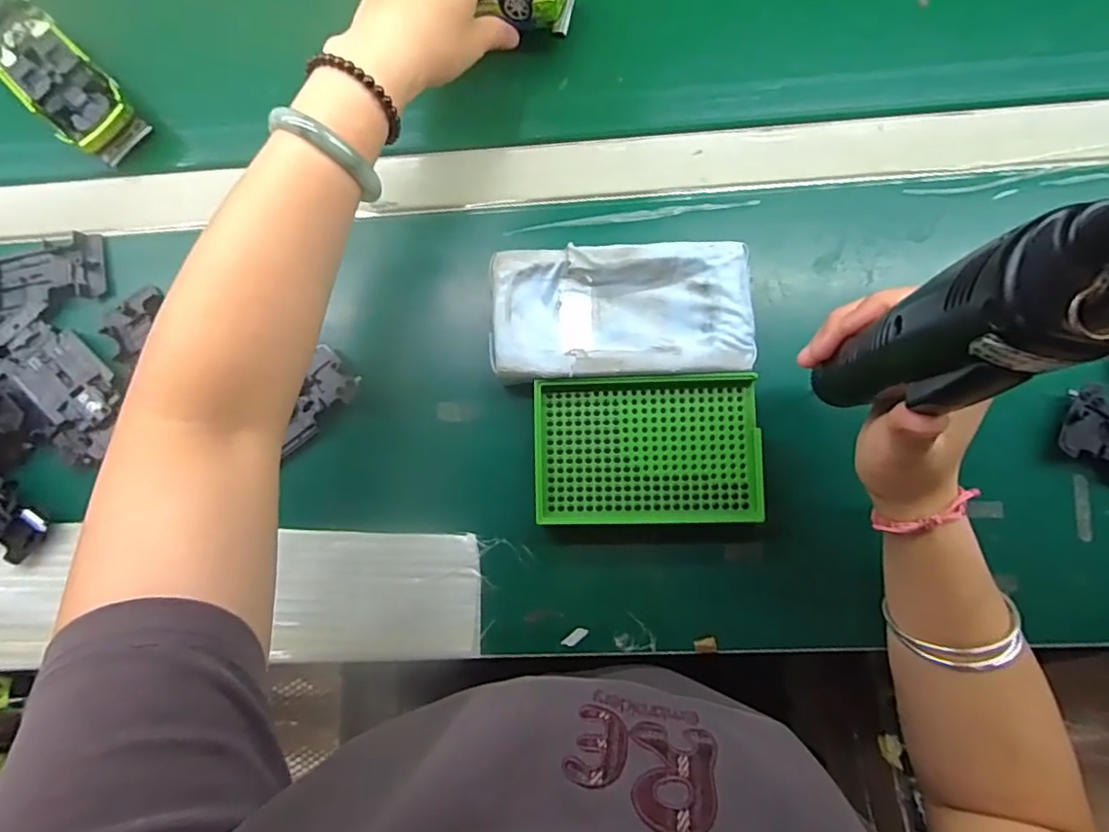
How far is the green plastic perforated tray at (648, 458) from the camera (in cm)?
36.7
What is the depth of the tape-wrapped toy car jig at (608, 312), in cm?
36.7
